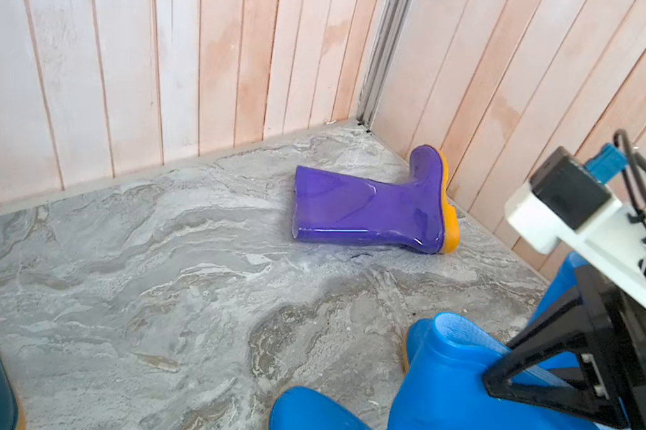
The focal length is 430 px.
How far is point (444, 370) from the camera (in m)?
0.28
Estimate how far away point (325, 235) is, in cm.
63.6
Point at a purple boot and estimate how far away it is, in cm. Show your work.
Position in the image: (346, 211)
Edges: (295, 199), (448, 199)
Span in pixels = 448 − 295 = 153 px
True span ≈ 25.6 cm
Distance = focal length × true span / span in pixels = 430 × 25.6 / 153 = 71.9 cm
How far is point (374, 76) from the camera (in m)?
0.95
